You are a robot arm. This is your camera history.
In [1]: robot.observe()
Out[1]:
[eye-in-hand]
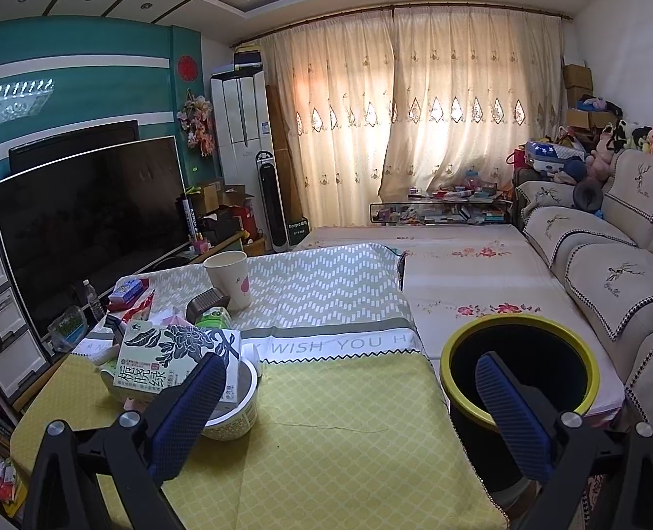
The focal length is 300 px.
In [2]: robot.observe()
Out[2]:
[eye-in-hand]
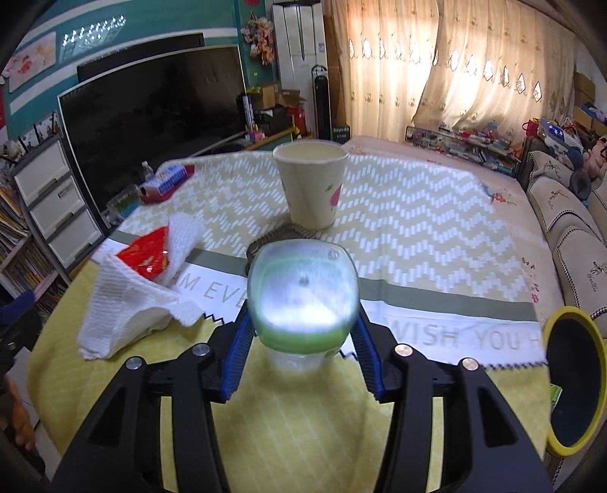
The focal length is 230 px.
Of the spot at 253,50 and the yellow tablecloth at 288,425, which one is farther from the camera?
the spot at 253,50

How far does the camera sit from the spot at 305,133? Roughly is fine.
7 ft

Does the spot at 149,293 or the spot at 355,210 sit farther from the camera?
the spot at 355,210

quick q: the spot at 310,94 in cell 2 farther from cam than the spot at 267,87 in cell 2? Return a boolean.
true

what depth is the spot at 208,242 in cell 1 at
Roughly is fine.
7 ft

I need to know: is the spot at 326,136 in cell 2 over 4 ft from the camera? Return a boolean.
true

